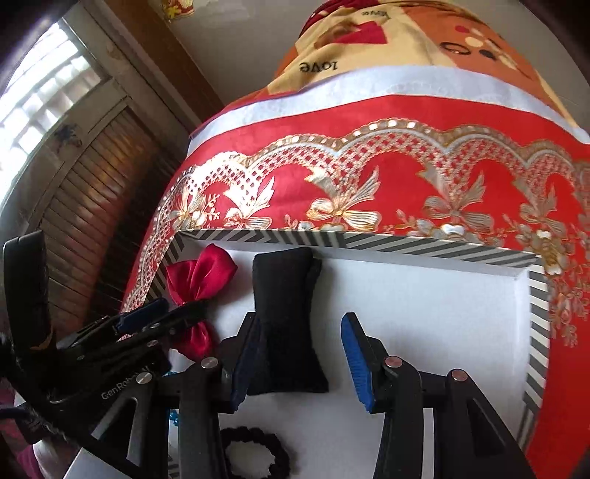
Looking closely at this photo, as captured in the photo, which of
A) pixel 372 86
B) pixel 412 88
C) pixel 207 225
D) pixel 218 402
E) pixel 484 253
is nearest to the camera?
pixel 218 402

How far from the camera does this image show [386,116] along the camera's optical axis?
0.609 ft

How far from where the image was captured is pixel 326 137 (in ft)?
0.704

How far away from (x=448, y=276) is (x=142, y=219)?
55.9 centimetres

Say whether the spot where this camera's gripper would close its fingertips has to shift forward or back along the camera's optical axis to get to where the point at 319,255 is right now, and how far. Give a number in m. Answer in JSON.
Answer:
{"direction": "forward", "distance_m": 0.052}

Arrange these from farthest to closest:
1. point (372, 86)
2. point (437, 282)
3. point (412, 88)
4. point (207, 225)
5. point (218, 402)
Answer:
point (207, 225) > point (372, 86) > point (412, 88) > point (437, 282) > point (218, 402)

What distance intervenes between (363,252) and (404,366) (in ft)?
0.324

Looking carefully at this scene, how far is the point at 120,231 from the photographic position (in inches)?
14.89

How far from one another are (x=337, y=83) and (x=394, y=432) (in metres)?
0.312

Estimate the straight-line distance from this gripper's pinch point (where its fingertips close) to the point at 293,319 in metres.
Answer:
0.016

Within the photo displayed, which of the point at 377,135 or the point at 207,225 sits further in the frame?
the point at 207,225

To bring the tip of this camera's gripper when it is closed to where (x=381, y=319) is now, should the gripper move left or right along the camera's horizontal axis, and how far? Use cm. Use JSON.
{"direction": "right", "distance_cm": 5.8}

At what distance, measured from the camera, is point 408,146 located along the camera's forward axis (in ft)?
0.576

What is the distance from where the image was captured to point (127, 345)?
102mm

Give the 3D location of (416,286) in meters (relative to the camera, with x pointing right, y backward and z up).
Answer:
(0.085, -0.146, -0.017)

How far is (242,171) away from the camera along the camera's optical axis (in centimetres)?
25.5

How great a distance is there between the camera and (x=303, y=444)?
0.123 metres

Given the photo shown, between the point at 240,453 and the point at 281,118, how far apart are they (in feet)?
1.153

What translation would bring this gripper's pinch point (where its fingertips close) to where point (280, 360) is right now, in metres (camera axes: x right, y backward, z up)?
(-0.011, -0.003, -0.025)

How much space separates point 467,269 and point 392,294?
62 mm

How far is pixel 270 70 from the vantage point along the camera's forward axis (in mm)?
440

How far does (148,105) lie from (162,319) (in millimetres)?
555

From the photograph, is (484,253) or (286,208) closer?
(484,253)

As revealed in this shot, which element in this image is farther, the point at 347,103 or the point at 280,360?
the point at 347,103

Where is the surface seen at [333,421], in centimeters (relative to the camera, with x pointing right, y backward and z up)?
(2.5, -12.5, -10.8)

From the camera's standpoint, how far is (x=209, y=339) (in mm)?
178

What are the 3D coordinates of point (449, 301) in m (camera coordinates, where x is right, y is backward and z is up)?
(0.107, -0.132, -0.028)
